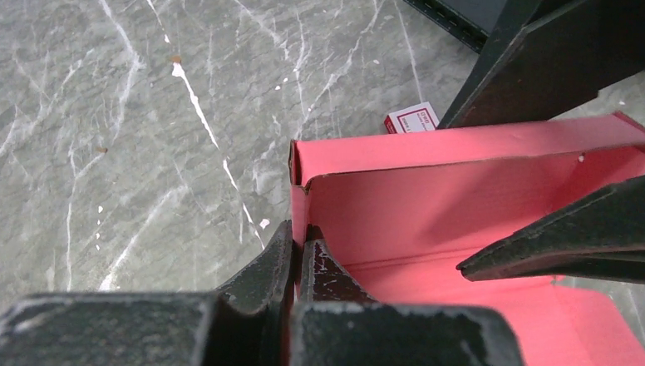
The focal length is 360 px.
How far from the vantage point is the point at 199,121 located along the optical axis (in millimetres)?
303

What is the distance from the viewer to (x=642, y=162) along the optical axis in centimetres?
12.7

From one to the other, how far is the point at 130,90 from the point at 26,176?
0.107 m

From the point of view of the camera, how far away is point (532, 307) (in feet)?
0.543

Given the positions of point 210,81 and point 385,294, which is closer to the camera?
point 385,294

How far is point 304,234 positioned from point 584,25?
103 mm

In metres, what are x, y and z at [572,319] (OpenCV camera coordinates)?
(0.114, 0.062, 0.162)

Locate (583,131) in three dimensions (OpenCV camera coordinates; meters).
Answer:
(0.091, -0.018, 0.125)

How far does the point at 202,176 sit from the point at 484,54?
228 millimetres

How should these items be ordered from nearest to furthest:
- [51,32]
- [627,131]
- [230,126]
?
[627,131]
[230,126]
[51,32]

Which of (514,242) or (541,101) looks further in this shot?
(541,101)

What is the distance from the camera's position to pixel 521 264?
108 mm

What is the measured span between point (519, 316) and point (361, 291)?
0.402 ft

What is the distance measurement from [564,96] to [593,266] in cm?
5.9

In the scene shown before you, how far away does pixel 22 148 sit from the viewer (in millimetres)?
289

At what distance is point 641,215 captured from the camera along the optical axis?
7.4cm

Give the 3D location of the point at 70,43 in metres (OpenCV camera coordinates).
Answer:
(-0.232, -0.128, 0.327)

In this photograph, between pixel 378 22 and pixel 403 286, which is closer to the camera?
pixel 403 286

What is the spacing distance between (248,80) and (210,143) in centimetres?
6.8

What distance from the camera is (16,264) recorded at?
0.845ft

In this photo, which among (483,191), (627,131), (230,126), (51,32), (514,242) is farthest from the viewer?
(51,32)

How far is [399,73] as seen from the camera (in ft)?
1.072

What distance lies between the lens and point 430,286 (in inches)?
6.72
